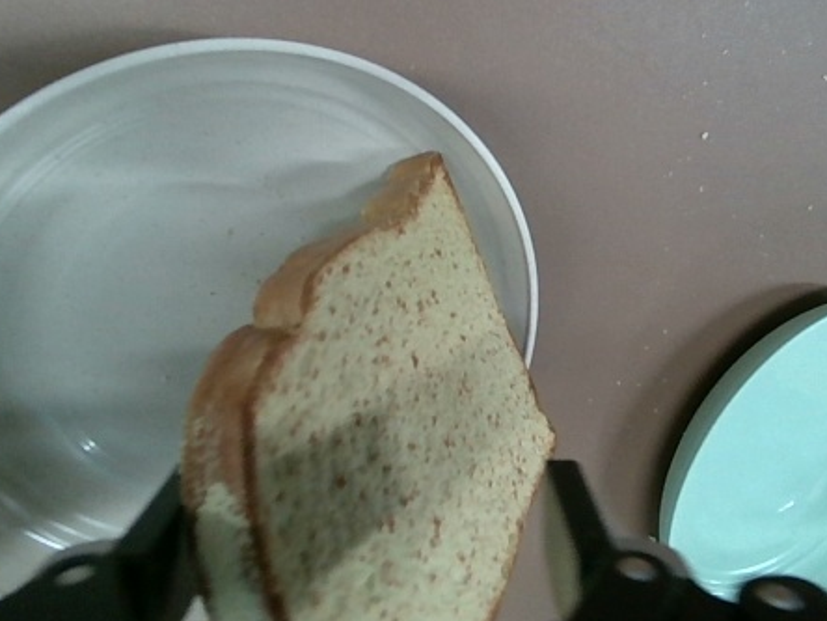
Assuming grippers parked at each side edge of the image and the closer one picks things up, will the left gripper pick up the blue plate at (805,459)?

no

Moving the blue plate at (805,459) the greatest distance sideways to touch a side border, which border, left or right, would it touch?

left

